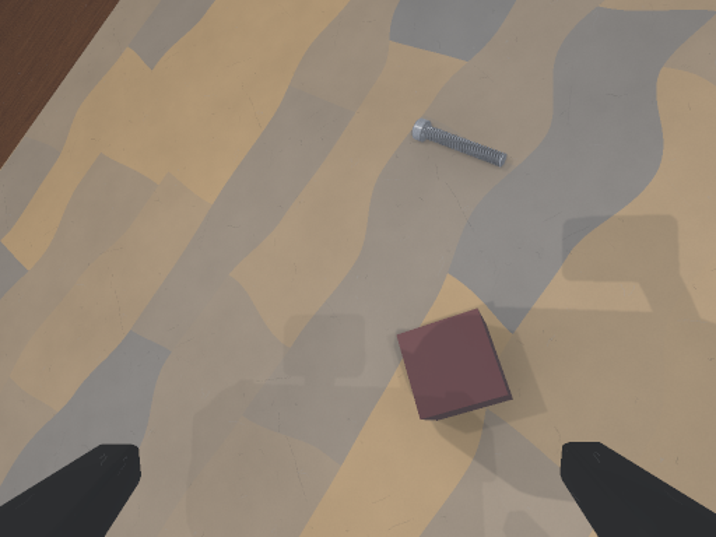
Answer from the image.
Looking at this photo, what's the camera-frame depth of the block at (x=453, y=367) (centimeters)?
20.9
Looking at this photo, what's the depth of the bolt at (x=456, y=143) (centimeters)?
27.1
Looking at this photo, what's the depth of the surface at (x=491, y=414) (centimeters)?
23.3
